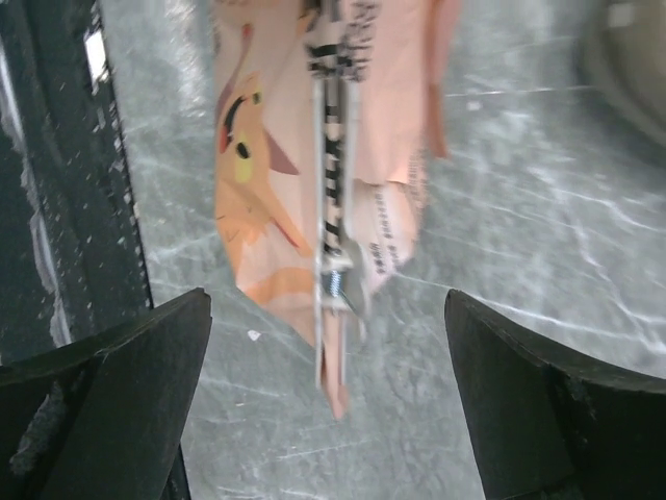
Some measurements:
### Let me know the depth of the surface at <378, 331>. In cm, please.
33.7 cm.

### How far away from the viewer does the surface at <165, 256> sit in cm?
30.6 cm.

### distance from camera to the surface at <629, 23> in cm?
23.8 cm.

